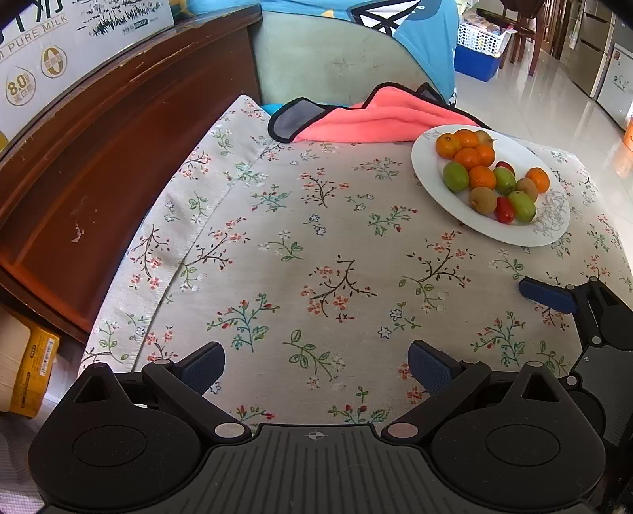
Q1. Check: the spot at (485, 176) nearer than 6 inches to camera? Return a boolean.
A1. False

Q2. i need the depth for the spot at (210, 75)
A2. Somewhere near 11.4 inches.

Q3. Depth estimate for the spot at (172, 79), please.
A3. I'd say 9.1 inches.

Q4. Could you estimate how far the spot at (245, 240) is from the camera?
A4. Approximately 10.4 inches.

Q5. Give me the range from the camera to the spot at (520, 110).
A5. 42.4 inches or so.

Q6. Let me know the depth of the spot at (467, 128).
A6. Approximately 12.9 inches.

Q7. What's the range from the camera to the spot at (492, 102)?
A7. About 43.2 inches.

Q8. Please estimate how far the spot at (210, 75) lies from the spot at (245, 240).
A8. 9.0 inches

